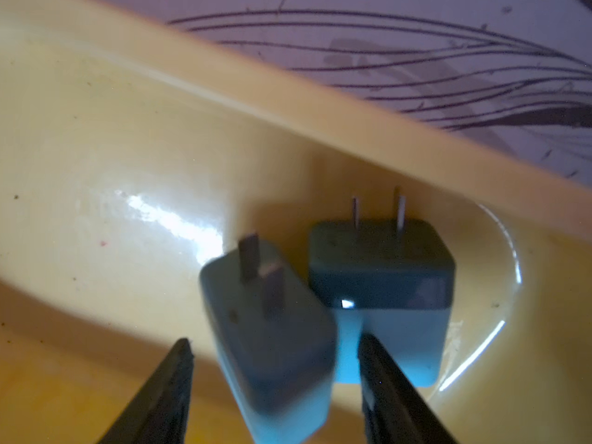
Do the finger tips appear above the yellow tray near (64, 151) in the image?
no
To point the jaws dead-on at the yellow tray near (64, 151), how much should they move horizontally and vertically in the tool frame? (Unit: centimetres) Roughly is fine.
8 to the left, 5 up
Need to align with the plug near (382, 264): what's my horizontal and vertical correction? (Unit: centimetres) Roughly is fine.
3 to the right, 3 up
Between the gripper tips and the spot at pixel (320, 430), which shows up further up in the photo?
the gripper tips
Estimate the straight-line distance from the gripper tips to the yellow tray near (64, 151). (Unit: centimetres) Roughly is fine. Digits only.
10
